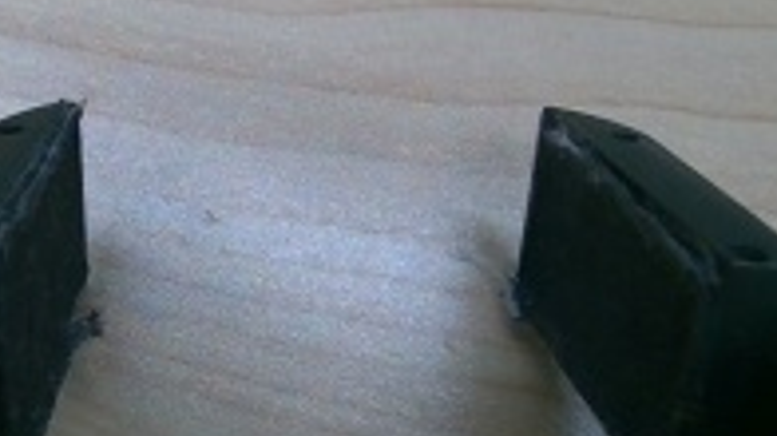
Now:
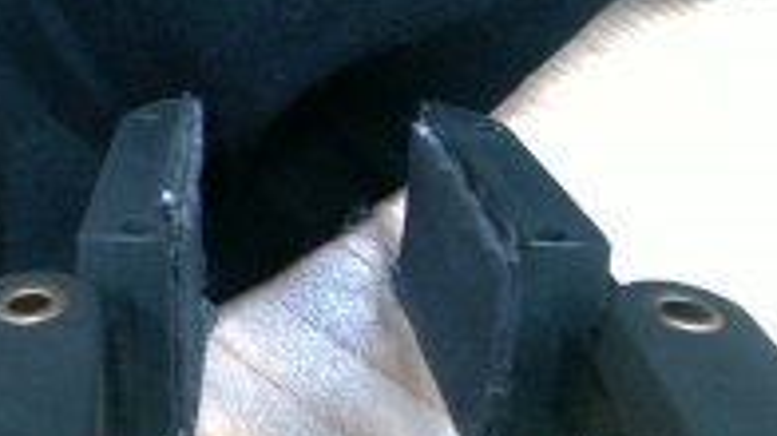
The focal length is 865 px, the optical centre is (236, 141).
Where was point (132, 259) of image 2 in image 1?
moved
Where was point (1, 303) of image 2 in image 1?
on the gripper
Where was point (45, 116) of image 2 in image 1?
out of view
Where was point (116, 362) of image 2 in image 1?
on the gripper
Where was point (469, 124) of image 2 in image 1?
on the gripper
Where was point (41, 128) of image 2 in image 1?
out of view
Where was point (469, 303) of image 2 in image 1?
on the gripper
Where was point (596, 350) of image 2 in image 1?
on the gripper
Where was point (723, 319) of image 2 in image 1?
on the gripper
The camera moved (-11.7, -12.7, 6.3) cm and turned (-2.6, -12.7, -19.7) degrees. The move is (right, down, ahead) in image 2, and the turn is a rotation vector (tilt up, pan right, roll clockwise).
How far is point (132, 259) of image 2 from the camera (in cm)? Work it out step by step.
Same point in image 1: it moved, so can't triangulate
Depth ≈ 6.7 cm
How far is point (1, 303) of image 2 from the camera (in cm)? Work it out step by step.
Same point in image 1: it moves with the camera, so can't triangulate
Depth ≈ 6.6 cm
